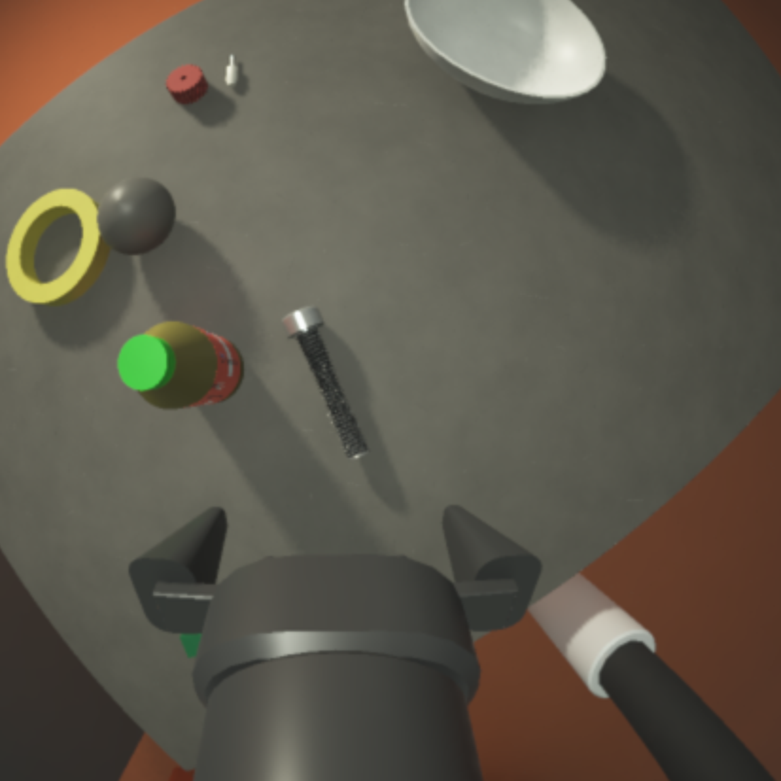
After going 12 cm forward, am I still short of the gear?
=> yep
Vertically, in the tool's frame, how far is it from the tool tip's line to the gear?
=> Just 25.4 cm up.
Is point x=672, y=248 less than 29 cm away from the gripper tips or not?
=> nope
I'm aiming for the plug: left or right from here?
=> Easy: left.
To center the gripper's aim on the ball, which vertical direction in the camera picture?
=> Shift up, then it points at the ball.
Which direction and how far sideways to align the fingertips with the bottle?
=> That's 8.7 cm left.
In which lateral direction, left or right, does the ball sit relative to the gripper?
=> I'm going with left.
